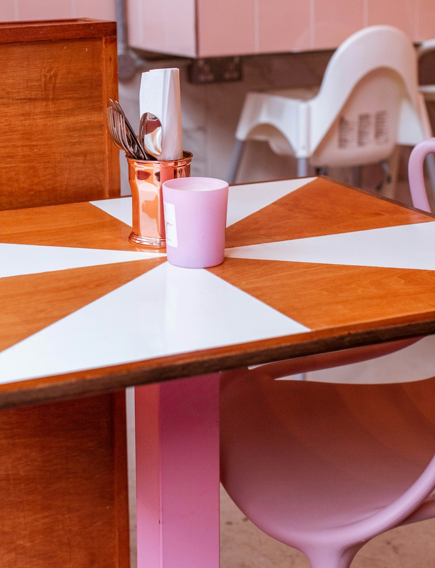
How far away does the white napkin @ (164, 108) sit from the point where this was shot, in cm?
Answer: Around 139.9 centimeters.
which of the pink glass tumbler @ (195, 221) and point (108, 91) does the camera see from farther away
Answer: Point (108, 91).
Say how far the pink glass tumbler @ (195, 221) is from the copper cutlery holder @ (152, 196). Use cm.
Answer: Around 12.0 centimeters.
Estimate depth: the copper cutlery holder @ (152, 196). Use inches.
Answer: Around 55.9 inches.
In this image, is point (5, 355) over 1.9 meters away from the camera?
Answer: No.
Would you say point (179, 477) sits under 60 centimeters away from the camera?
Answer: No.
